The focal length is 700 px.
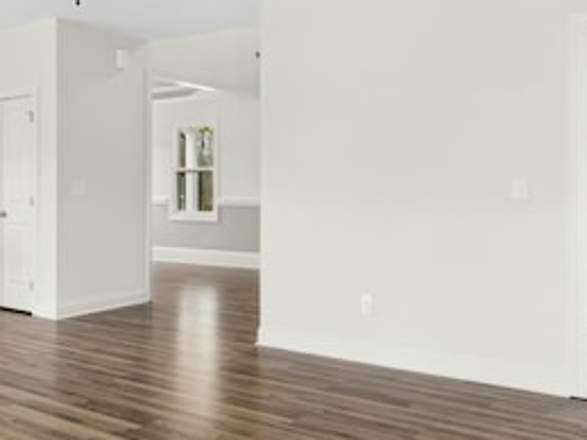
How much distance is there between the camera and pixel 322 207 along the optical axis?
525cm

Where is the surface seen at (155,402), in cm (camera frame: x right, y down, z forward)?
(-79, 103, 395)

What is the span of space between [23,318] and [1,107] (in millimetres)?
2077

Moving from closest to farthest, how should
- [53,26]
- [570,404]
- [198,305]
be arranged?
[570,404], [53,26], [198,305]

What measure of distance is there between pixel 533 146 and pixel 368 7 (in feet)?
4.63

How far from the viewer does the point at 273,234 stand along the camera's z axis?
213 inches

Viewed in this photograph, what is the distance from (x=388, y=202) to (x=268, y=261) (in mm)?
1006

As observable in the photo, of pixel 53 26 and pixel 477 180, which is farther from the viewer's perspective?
pixel 53 26

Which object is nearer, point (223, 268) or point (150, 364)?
point (150, 364)

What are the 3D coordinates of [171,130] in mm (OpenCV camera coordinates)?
(-2011, -1464, 11310)

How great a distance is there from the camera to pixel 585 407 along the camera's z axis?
14.4ft

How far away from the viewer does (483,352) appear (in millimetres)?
4800

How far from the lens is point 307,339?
533 cm

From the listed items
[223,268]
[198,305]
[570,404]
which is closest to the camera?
[570,404]

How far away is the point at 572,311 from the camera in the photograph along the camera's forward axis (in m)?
4.57

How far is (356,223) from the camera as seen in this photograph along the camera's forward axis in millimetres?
5144

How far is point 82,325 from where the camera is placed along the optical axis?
5.94m

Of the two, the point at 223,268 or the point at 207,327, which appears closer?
the point at 207,327

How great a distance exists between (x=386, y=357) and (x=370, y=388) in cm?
59

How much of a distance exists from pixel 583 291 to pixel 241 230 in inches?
262

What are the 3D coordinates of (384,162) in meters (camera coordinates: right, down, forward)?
(0.57, -0.40, 5.04)

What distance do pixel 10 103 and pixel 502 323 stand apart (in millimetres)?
4602

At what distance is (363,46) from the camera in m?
5.08
